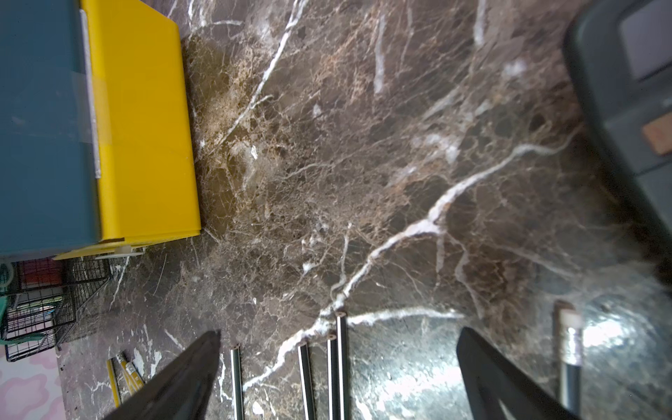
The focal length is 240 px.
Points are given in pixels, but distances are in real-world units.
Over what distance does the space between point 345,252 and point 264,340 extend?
0.362ft

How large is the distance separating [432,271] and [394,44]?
125 millimetres

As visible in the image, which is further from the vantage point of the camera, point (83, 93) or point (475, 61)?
point (83, 93)

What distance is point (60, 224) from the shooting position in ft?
0.51

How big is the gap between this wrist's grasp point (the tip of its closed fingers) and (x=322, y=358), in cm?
9.1

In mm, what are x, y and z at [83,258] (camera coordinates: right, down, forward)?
(-458, 82, 429)

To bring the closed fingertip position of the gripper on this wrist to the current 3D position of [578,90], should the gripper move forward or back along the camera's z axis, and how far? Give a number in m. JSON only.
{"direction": "back", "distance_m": 0.018}

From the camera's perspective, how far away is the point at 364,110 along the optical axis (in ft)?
0.49

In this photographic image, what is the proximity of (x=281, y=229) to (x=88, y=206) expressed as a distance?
5.35 inches

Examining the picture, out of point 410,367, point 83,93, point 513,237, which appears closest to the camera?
point 513,237

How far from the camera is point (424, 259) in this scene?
133mm

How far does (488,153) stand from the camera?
0.12 metres

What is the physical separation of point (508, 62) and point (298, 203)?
0.14 m

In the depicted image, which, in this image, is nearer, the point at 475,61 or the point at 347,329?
the point at 475,61

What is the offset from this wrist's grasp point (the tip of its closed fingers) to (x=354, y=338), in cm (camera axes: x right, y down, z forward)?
(1.4, 2.9, 6.2)

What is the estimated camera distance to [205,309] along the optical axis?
24.4cm

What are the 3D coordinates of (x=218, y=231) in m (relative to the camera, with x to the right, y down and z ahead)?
(-0.111, 0.019, 0.229)

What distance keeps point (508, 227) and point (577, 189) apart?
0.03 meters

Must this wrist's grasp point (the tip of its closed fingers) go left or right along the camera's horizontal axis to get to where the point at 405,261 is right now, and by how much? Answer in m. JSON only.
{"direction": "right", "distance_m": 0.042}

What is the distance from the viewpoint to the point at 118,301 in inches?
14.30

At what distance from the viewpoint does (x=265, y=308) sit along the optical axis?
0.652 feet

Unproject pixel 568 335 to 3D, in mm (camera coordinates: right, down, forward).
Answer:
(104, 51, 104)

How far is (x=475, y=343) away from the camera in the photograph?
0.08 m

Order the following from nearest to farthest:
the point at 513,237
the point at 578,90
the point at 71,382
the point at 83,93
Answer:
the point at 578,90 < the point at 513,237 < the point at 83,93 < the point at 71,382

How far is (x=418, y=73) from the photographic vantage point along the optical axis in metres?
0.13

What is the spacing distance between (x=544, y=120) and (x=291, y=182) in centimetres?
14.9

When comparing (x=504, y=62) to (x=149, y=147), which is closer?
(x=504, y=62)
